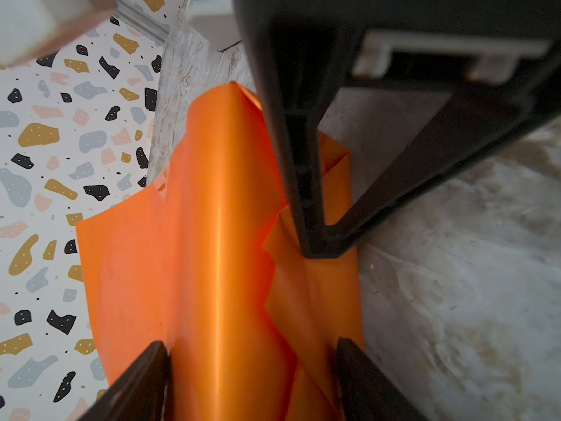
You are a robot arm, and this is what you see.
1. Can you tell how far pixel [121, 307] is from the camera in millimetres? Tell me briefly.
Approximately 139 mm.
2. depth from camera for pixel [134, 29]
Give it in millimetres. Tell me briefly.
That's 558 mm.
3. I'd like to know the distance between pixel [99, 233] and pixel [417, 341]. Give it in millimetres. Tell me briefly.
They're about 212 mm apart.
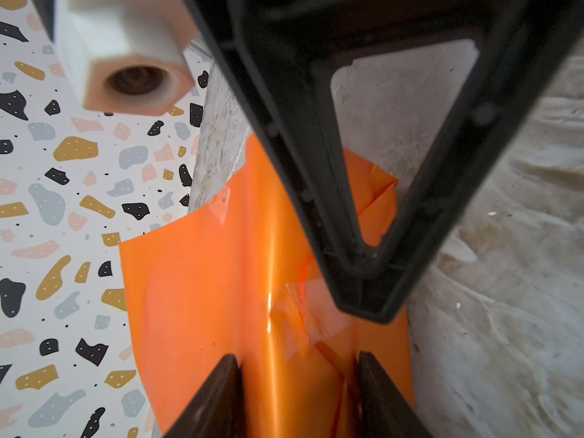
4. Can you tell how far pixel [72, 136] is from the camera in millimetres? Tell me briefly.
Approximately 449 mm.
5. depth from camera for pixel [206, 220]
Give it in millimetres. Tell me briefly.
That's 134 mm.
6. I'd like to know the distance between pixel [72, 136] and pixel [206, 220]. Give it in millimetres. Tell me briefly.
They're about 480 mm apart.
